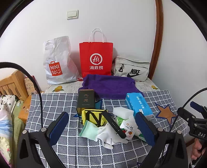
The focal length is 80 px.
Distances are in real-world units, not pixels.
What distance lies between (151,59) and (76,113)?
873 millimetres

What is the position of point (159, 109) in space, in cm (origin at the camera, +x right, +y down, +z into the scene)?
(34.8, 11.8, 38.0)

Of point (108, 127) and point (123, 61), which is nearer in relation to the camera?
point (108, 127)

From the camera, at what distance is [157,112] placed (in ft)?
1.176

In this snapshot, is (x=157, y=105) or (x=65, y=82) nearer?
(x=157, y=105)

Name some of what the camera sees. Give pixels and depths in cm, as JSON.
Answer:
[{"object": "black strap", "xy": [114, 126], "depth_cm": 26.8}, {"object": "white sponge block", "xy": [123, 111], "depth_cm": 30.2}]

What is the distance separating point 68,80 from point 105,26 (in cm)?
50.5

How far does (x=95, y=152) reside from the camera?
0.217 meters

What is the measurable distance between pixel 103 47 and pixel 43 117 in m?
0.543

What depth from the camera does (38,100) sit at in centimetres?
37.4

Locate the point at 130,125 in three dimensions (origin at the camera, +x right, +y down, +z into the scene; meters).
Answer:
(0.107, 0.133, 0.265)

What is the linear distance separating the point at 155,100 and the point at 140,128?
1.525 ft

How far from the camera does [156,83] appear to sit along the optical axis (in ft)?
2.402

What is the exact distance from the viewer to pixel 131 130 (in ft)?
0.831

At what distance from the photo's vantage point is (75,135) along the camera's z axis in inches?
10.19

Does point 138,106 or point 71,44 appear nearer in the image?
point 138,106

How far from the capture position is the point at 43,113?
31.9cm

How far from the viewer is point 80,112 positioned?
0.326 metres
